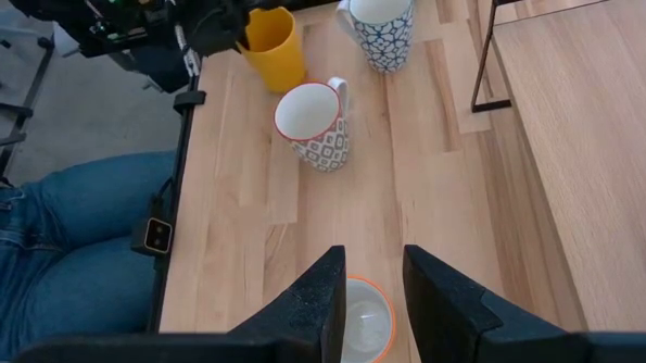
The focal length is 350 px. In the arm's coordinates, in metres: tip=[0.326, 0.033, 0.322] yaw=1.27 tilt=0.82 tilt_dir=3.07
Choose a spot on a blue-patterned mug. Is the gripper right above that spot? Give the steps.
Blue-patterned mug: pixel (380, 30)
Going straight down, the gripper lands at: (419, 332)
Offset right in the picture ≈ -0.016 m
Offset up in the picture ≈ 0.363 m
Picture right, in the arm's axes = (cos(yaw), sin(yaw)) = (cos(1.27), sin(1.27)) = (0.296, 0.955)
Picture up, in the arm's axes = (-sin(yaw), cos(yaw)) = (-0.955, 0.296)
Move = offset right × picture right + offset up × picture up = -0.016 × (0.296, 0.955) + 0.363 × (-0.955, 0.296) = (-0.351, 0.092) m
Goal = tip + move = (0.326, 0.033) + (-0.351, 0.092) = (-0.025, 0.125) m
Distance to move = √((-0.351)² + 0.092²) = 0.363 m
Lined up (within 0.02 m)? 0.363 ≥ 0.02, so no
